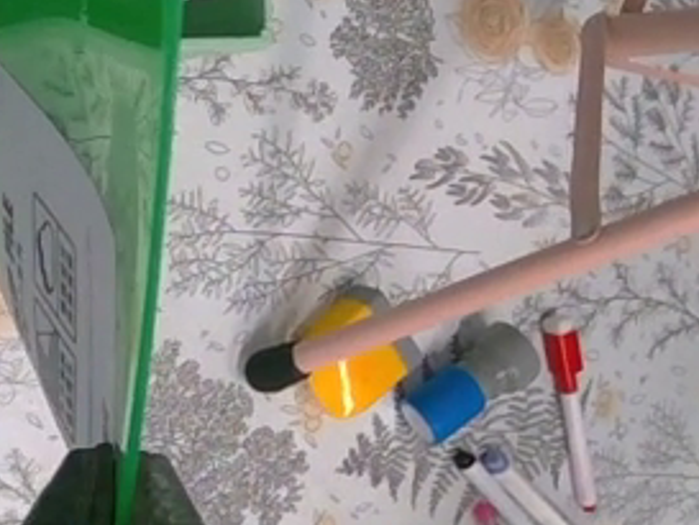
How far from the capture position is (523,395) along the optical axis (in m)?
0.587

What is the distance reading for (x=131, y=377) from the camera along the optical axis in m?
0.116

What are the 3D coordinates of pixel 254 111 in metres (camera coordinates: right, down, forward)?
(-0.043, -0.065, 0.482)

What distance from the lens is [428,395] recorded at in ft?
1.737

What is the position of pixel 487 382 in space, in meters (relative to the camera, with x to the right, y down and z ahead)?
(0.062, 0.057, 0.539)

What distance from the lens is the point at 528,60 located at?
56.2 cm

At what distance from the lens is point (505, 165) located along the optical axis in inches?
22.14

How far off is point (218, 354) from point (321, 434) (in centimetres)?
7.0

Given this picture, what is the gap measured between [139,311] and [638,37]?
43.3cm

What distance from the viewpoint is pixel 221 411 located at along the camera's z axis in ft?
1.605

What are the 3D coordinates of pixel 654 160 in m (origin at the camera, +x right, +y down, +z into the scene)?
(0.154, -0.052, 0.617)

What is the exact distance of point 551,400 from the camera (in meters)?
0.598

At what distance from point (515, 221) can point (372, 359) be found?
0.116m

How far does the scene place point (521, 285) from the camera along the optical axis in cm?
43.3

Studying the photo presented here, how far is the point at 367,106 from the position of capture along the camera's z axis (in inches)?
20.19
